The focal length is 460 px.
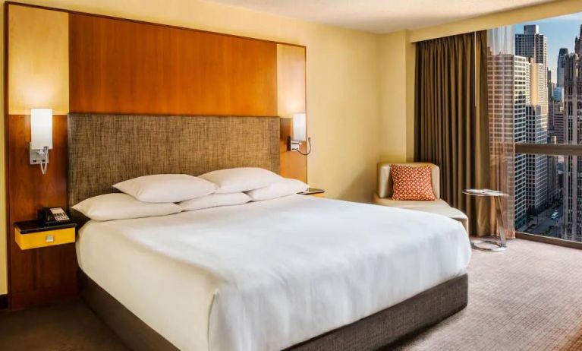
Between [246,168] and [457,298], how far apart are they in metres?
1.90

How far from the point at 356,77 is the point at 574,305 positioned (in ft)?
10.3

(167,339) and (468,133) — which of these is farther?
(468,133)

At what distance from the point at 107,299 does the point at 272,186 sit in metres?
1.60

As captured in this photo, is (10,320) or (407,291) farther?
(10,320)

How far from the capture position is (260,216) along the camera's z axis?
9.75 feet

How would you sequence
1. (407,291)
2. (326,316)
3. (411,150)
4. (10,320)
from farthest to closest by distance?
(411,150) → (10,320) → (407,291) → (326,316)

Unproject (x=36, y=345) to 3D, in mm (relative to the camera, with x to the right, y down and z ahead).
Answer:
(-1369, 911, 2488)

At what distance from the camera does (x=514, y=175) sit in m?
4.69

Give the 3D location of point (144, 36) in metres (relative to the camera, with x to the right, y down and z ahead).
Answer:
(-1.10, -1.04, 3.49)

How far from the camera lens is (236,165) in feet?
13.2

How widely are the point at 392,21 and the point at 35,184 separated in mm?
3608

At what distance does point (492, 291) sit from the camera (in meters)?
3.20

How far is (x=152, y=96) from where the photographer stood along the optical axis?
3539 millimetres

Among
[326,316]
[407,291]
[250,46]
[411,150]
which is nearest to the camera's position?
[326,316]

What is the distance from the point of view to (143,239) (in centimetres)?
234

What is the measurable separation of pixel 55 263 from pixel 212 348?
2.00 metres

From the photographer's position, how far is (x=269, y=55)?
4.25m

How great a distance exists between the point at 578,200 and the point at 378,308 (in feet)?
10.6

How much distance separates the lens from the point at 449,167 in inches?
197

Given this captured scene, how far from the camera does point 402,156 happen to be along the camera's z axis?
17.4ft

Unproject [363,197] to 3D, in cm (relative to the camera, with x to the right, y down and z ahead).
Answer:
(84, 25, 538)

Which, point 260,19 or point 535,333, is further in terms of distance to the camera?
point 260,19
